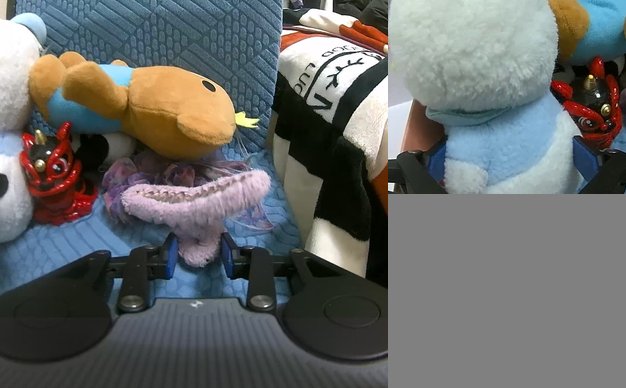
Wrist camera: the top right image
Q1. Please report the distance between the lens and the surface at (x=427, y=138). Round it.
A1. roughly 17 centimeters

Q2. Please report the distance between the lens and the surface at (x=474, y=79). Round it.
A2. roughly 11 centimeters

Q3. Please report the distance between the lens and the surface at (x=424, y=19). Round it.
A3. roughly 10 centimeters

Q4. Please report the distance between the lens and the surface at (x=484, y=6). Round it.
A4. roughly 10 centimeters

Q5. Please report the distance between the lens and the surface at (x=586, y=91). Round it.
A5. roughly 18 centimeters

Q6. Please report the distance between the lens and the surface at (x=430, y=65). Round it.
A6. roughly 11 centimeters

